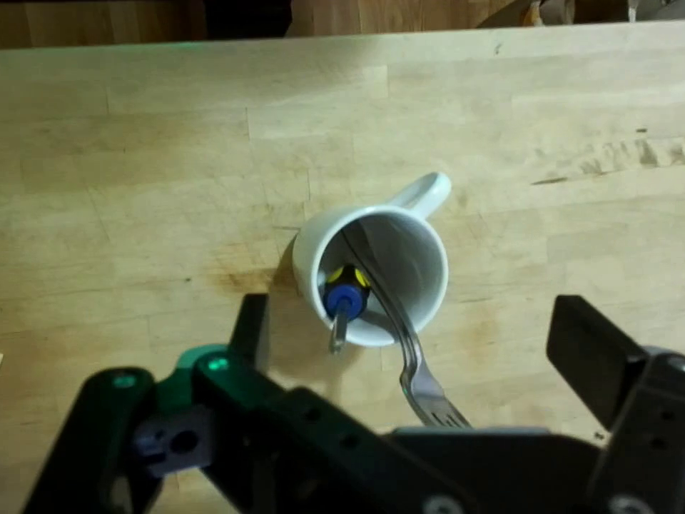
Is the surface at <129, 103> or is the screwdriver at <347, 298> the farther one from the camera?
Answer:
The surface at <129, 103>
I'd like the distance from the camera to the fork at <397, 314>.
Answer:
~31.0 cm
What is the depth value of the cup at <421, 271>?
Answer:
~33.1 cm
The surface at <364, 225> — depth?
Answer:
~38.1 cm
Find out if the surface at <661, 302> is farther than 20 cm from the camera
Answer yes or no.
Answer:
Yes
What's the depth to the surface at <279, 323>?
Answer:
~38.8 cm
